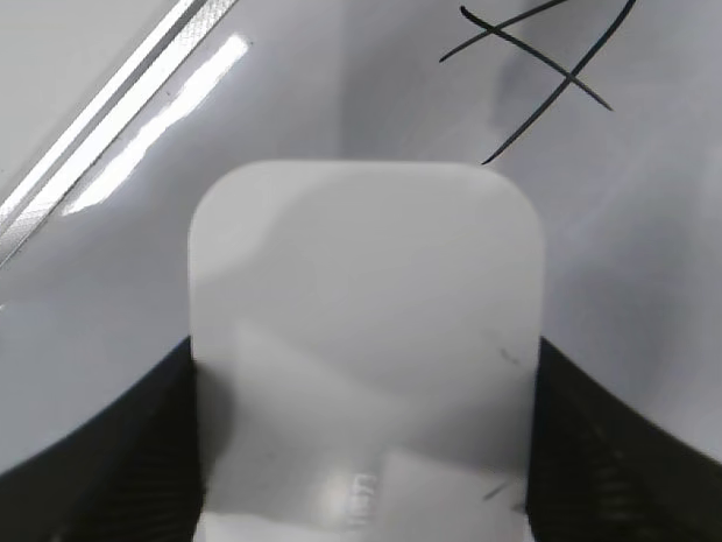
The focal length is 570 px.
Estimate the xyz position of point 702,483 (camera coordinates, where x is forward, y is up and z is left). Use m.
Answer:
(0.068, -0.025, -0.040)

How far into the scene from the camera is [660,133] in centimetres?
22.2

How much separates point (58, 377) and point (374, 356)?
0.774 feet

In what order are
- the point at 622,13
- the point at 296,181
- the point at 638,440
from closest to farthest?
the point at 638,440 → the point at 296,181 → the point at 622,13

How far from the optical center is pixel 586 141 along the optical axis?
22.8 cm

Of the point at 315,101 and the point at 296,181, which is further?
the point at 315,101

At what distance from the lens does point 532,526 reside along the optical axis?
0.348 ft

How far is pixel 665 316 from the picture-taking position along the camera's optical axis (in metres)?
0.230

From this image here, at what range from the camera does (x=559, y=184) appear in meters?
0.232

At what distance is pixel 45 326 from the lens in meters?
0.279

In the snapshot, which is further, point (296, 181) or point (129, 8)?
point (129, 8)

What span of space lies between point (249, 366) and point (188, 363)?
11 millimetres

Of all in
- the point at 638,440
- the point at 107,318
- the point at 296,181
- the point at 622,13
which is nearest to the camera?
the point at 638,440

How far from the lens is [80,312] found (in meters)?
0.276

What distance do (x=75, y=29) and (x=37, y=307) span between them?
0.131m

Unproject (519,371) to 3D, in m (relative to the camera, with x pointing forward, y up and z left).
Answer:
(0.100, -0.017, -0.028)

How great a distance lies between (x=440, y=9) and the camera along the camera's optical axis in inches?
9.17

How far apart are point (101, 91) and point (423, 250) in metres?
0.222

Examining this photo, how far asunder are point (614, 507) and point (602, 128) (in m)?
0.187

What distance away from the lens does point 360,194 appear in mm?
99

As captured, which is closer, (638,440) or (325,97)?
(638,440)

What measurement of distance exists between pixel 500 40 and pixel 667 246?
106 millimetres

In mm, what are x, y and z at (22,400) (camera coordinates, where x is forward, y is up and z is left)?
(287, -63, 166)
